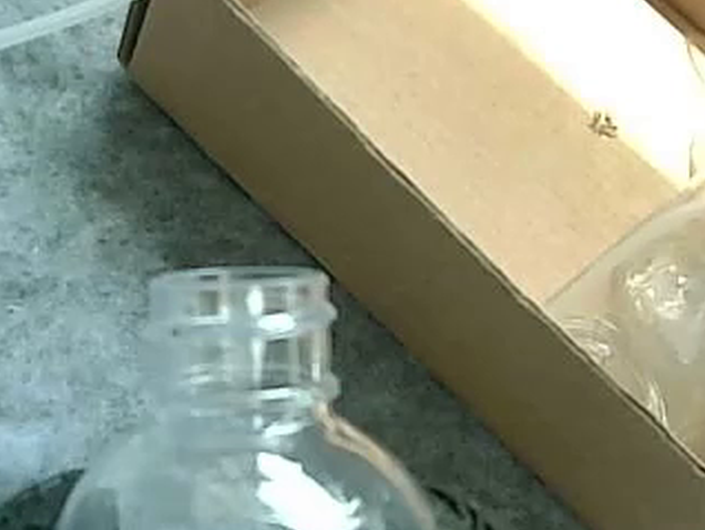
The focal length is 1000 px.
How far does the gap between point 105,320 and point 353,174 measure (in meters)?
0.053

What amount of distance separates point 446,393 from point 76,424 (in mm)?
75

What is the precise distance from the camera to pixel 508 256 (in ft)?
0.747

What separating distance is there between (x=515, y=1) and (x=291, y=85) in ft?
0.370

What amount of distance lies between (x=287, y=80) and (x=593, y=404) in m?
0.078

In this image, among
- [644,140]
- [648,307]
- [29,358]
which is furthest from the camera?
[644,140]

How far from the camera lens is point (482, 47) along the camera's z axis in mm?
256

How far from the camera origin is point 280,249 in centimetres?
20.4

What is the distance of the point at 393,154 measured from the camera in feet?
0.750

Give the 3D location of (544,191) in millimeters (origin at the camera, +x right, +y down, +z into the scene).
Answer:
(45, -17, 241)

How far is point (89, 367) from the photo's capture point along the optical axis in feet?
0.581

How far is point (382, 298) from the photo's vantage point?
0.198m

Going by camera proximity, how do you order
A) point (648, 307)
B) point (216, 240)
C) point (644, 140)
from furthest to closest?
point (644, 140)
point (648, 307)
point (216, 240)

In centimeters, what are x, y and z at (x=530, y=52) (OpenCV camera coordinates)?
(4.5, -5.4, 26.2)

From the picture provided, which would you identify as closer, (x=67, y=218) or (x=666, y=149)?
(x=67, y=218)

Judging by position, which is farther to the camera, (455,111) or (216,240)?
(455,111)

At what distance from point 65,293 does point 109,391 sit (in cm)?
2.1

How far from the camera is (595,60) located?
26.9 cm

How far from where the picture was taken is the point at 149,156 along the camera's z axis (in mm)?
203

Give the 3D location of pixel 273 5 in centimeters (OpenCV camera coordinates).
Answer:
(-1.8, -6.0, 23.4)

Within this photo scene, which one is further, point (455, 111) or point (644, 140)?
point (644, 140)

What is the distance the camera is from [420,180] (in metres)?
0.228

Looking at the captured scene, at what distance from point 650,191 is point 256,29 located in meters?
0.123
